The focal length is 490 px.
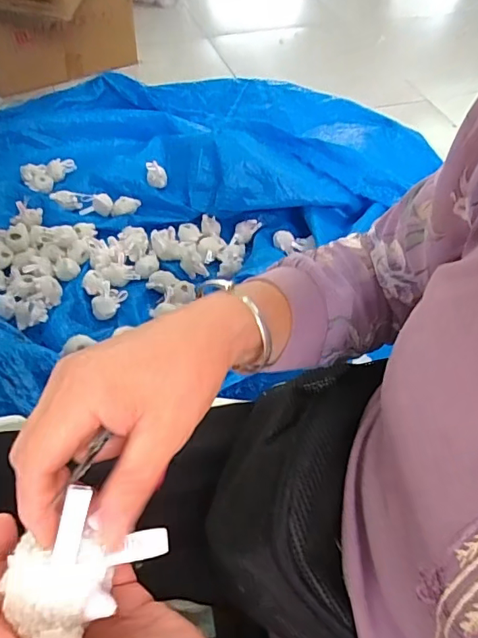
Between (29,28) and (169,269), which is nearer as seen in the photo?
(169,269)

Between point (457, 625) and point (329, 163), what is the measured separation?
1.091m

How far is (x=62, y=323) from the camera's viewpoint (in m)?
1.011

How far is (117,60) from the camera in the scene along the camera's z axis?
5.228 feet

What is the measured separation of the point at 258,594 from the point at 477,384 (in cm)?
19.6

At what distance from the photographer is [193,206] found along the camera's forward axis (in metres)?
1.163

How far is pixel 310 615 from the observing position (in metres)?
0.299

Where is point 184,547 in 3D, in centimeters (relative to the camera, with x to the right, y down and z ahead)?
(-4.7, 19.7, 42.7)

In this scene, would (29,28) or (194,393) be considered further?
(29,28)

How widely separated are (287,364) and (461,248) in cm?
14.3

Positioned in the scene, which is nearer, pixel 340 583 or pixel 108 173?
pixel 340 583

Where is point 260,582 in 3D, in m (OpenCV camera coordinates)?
(0.013, 0.166, 0.312)

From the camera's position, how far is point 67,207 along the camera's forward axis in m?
1.171

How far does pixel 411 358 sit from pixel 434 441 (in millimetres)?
46

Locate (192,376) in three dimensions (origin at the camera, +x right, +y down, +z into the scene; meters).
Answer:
(-0.024, 0.030, 0.261)

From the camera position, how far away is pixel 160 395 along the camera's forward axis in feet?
0.821

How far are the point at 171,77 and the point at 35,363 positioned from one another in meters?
1.310

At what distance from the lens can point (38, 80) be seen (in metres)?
1.489

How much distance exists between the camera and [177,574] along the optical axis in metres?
0.438

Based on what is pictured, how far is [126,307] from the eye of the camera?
103.7cm

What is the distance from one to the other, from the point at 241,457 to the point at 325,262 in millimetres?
169

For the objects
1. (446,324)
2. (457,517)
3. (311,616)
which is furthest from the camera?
(311,616)

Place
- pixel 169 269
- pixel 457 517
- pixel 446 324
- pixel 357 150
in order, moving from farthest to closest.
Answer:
pixel 357 150 → pixel 169 269 → pixel 446 324 → pixel 457 517
